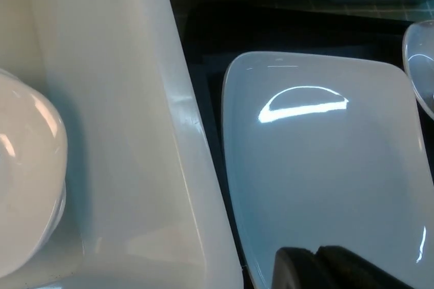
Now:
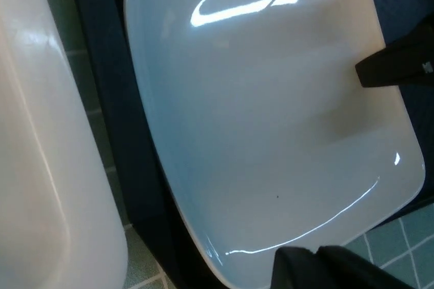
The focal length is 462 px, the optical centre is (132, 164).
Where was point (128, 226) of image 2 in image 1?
hidden
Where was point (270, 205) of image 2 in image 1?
hidden
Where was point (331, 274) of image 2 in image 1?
on the gripper
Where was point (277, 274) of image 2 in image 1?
on the gripper
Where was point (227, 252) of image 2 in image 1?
out of view
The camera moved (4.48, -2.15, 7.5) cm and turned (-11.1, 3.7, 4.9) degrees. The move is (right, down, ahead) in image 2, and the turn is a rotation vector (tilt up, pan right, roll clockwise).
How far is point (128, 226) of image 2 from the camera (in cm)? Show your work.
Same point in image 1: hidden, so can't triangulate
Estimated depth ~ 31.5 cm
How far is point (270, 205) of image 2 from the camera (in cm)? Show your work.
Same point in image 1: hidden, so can't triangulate
Estimated depth ~ 35.4 cm
